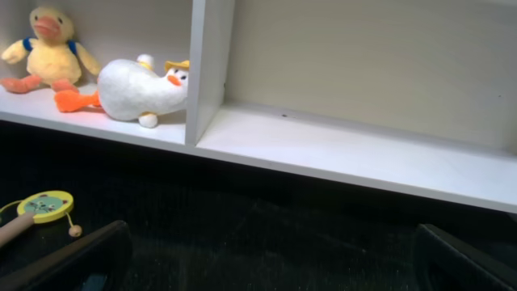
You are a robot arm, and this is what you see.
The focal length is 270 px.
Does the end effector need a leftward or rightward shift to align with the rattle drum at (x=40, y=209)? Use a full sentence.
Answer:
In this image, the rattle drum at (x=40, y=209) sits on the gripper's left.
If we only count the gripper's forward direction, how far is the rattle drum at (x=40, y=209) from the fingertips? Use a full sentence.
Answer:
Projected onto the approach axis, the distance from the fingertips to the rattle drum at (x=40, y=209) comes to 14.3cm.
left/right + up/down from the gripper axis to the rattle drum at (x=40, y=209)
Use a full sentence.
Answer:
The sideways and vertical offset from the gripper's axis to the rattle drum at (x=40, y=209) is 24.0cm to the left and 12.2cm down.
